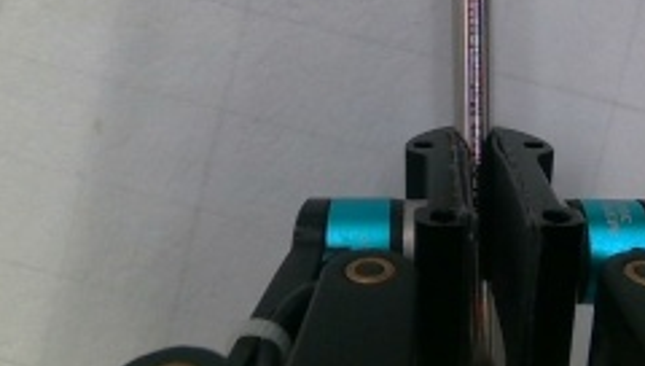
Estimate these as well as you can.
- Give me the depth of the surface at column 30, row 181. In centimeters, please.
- Looks like 12 cm.
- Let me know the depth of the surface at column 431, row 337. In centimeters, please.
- Its depth is about 8 cm.
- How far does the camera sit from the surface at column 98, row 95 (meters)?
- 0.12 m or so.
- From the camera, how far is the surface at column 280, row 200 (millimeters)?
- Around 115 mm.
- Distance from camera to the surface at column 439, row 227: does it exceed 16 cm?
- no
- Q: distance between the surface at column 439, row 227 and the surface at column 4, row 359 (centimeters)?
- Roughly 10 cm in a straight line.
